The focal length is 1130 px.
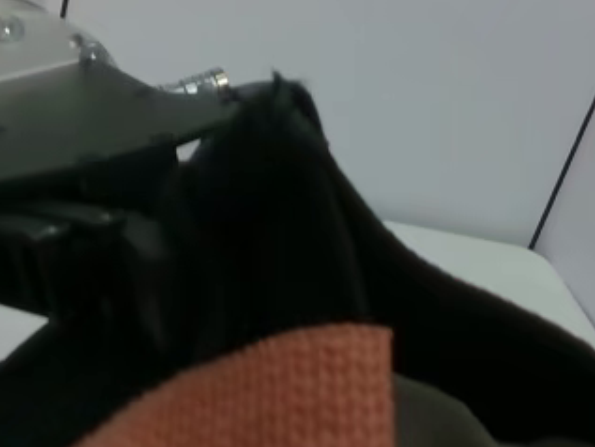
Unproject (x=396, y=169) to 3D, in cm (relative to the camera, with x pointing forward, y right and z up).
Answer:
(87.1, 7.6, 4.1)

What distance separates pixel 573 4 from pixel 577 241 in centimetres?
17.8

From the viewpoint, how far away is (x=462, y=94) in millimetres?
845

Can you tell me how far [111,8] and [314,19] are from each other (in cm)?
13.9

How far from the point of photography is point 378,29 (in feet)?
2.656

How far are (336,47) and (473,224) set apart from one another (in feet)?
0.633

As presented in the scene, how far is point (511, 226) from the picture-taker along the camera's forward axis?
0.912m

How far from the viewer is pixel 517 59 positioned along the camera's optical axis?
0.836 metres

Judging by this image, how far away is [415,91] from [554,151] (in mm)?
128

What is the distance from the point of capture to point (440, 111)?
850 millimetres

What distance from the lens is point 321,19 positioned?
80.0 centimetres

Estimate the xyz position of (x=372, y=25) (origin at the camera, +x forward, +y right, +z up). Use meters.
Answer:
(0.807, 0.053, 0.140)

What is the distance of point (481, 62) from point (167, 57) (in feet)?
0.748

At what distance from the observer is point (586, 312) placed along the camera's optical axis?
2.759ft

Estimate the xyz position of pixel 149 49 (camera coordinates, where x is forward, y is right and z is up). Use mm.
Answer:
(795, -102, 120)

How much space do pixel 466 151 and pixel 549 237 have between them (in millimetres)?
105

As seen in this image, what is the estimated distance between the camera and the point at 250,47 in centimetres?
80.4

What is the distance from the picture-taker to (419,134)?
0.858 meters
